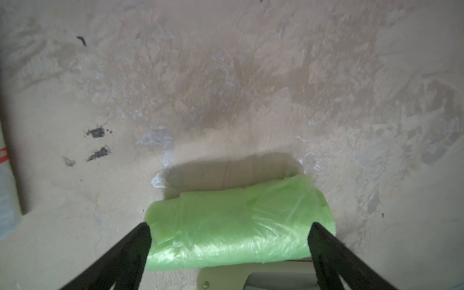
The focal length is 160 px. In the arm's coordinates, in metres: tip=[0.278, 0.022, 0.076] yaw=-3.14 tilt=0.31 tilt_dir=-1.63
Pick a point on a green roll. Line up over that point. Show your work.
Green roll: pixel (249, 225)
Where the gripper would land: (229, 201)
Gap right in the picture ~ 0.015 m
Gap up in the picture ~ -0.011 m
Picture right, in the arm's axes = (cos(yaw), sin(yaw)) = (cos(-3.14), sin(-3.14)) = (-1.000, -0.002)
Picture up, in the arm's axes = (-sin(yaw), cos(yaw)) = (0.002, -1.000)
Move = gap right * picture right + gap up * picture up = 0.015 * (-1.000, -0.002) + (-0.011) * (0.002, -1.000) = (-0.015, 0.011) m
Goal = tip + move = (0.278, 0.022) + (-0.015, 0.011) = (0.263, 0.033) m
Distance to move = sqrt((-0.015)**2 + 0.011**2) = 0.019 m
Already lined up (within 0.02 m)? 0.019 < 0.02, so yes
